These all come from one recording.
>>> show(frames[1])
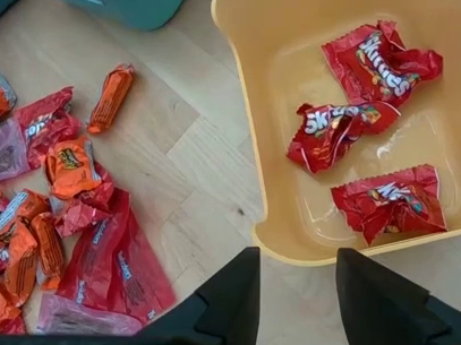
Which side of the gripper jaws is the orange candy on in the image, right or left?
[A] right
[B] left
B
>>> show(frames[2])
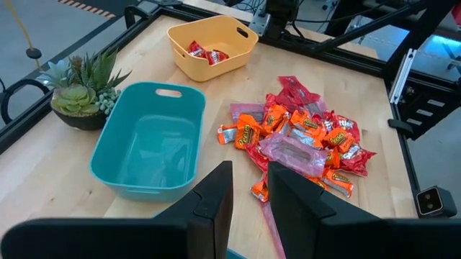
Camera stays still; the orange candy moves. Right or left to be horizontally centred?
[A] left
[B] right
A
